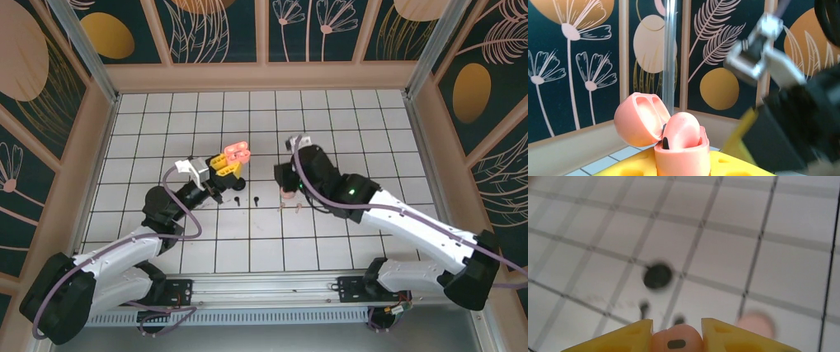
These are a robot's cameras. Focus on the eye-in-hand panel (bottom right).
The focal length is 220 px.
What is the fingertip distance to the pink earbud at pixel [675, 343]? 1.0 cm
